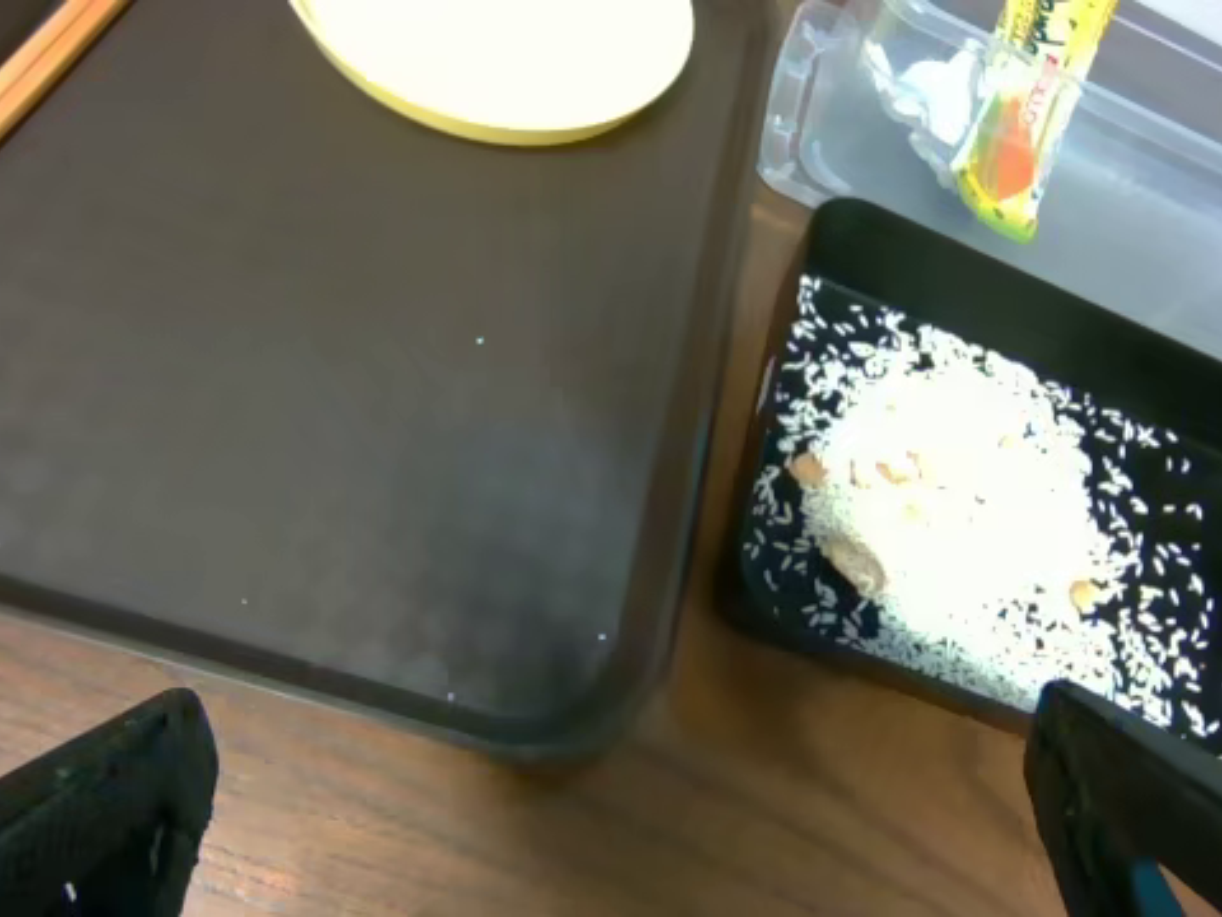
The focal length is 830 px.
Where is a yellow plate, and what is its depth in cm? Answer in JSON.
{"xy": [512, 72], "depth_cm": 36.2}
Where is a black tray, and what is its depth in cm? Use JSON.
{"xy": [258, 396], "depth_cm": 27.8}
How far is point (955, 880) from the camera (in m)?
0.279
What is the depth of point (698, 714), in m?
0.277
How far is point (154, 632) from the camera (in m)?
0.241
